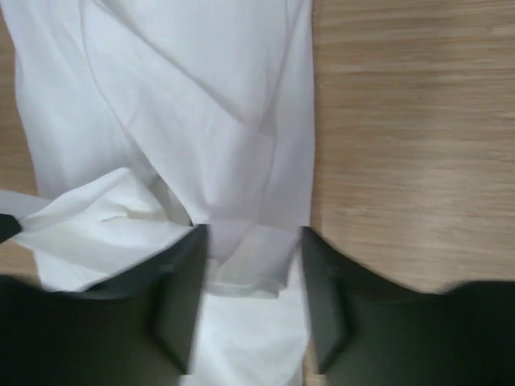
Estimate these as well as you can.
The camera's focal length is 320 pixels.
Is the white cloth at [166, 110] within a radius of 30 cm around the gripper fingertips? Yes or no? Answer: Yes.
